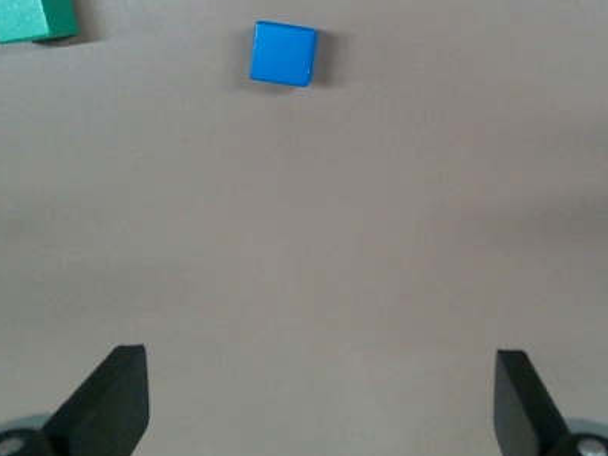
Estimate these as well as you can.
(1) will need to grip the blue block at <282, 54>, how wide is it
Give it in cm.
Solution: 5.2cm
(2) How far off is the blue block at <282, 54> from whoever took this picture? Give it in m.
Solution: 0.498m
